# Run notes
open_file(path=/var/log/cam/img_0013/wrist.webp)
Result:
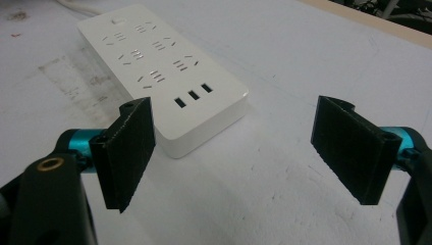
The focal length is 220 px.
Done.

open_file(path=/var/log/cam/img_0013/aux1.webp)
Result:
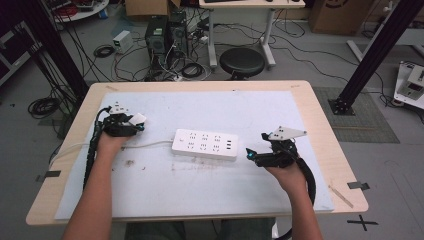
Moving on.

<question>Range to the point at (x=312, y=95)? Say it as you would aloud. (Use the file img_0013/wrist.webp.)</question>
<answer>Twenty-three centimetres</answer>
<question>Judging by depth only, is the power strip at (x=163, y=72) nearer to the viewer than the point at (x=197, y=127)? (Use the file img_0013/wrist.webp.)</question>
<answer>No</answer>
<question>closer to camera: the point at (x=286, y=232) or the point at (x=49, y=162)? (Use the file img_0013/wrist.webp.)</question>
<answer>The point at (x=49, y=162)</answer>
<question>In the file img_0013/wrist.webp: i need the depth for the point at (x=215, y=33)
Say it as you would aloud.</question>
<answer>Thirty centimetres</answer>
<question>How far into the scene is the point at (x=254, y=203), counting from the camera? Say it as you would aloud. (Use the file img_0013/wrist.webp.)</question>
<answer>Sixteen centimetres</answer>
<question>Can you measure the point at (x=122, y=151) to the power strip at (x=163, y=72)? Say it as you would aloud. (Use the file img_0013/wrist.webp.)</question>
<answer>Fourteen centimetres</answer>
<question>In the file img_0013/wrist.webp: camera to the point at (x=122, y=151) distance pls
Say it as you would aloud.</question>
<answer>Eight centimetres</answer>
